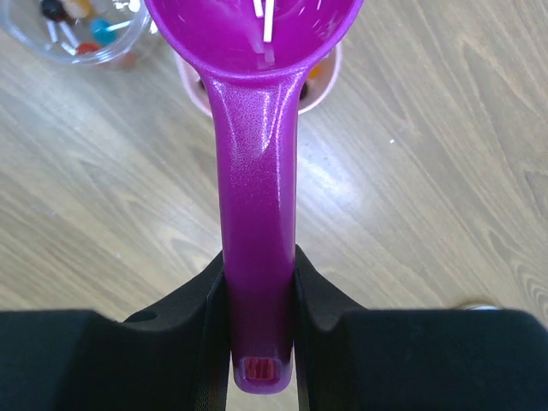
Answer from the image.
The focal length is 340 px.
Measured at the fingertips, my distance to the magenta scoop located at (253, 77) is 8cm.
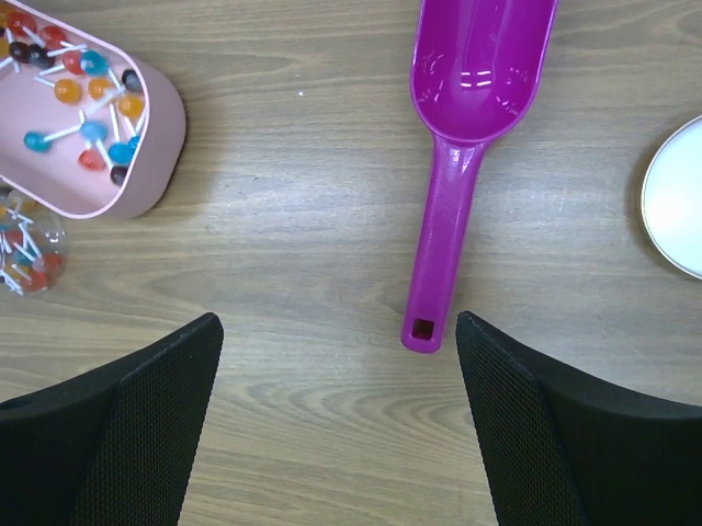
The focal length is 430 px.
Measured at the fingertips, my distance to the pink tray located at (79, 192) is 25cm.
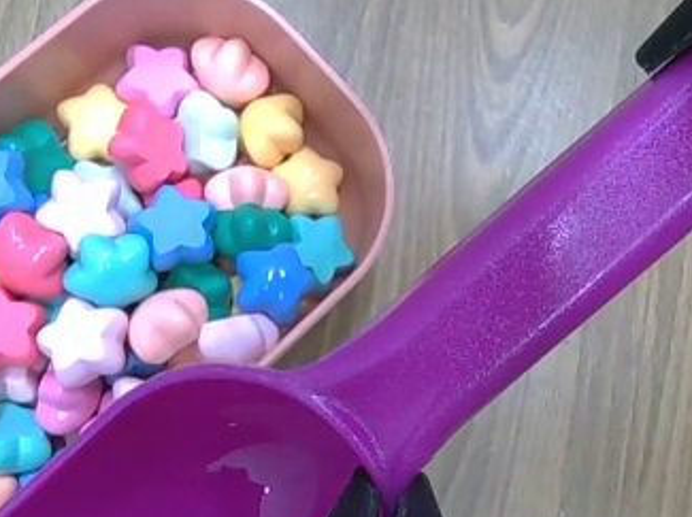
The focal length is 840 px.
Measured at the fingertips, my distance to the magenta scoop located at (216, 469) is 4cm.
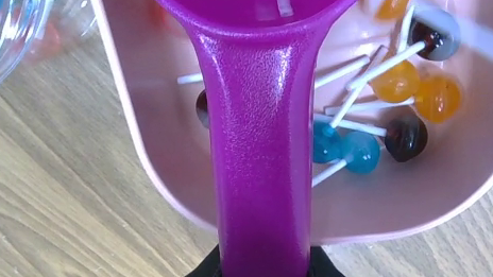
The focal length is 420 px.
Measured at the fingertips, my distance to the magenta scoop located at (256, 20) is 8cm.
